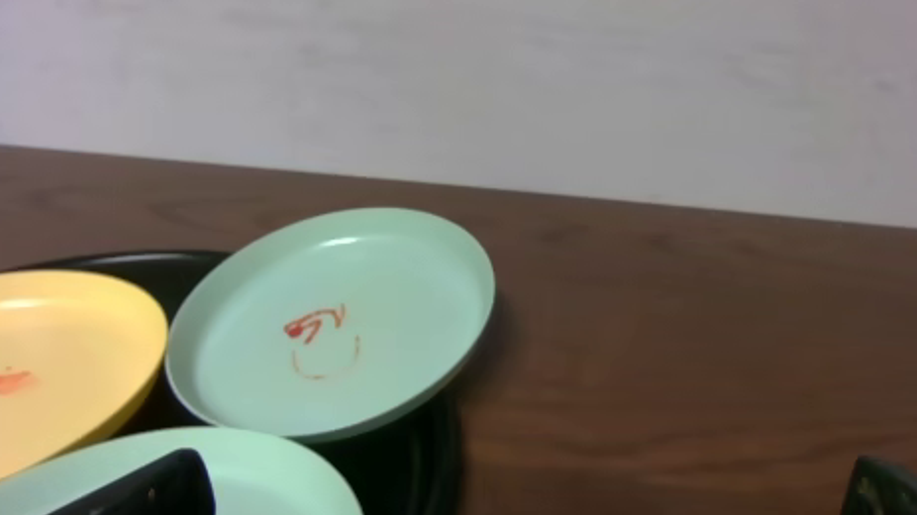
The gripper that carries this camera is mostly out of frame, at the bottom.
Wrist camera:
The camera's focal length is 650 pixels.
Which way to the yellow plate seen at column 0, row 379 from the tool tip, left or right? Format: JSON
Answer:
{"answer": "left"}
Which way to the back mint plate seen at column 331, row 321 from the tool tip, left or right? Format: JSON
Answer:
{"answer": "left"}
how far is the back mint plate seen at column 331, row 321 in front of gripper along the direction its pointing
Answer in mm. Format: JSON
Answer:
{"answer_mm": 260}
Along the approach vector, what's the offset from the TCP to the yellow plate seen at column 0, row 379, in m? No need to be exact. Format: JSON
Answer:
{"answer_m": 0.21}
